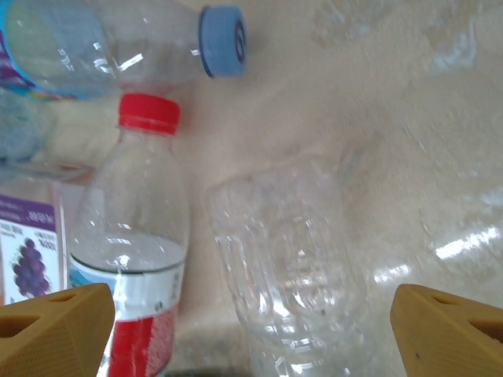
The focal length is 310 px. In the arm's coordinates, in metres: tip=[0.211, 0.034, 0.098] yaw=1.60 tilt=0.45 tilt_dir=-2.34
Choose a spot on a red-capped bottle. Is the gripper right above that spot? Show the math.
Red-capped bottle: at (134, 236)
Spot straight below the gripper: (303, 223)
Offset right in the image ≈ -0.080 m
Offset up in the image ≈ -0.002 m
Image right, in the arm's axes = (cos(yaw), sin(yaw)) = (cos(1.60), sin(1.60)) = (-0.029, 1.000)
Image up, in the arm's axes = (-sin(yaw), cos(yaw)) = (-1.000, -0.029)
Move = offset right * image right + offset up * image up = -0.080 * (-0.029, 1.000) + (-0.002) * (-1.000, -0.029) = (0.004, -0.080) m
New position = tip + move = (0.211, 0.034) + (0.004, -0.080) = (0.215, -0.046) m
Distance to move = sqrt(0.004^2 + (-0.080)^2) = 0.080 m
Lined up (within 0.02 m)? 0.080 >= 0.02, so no
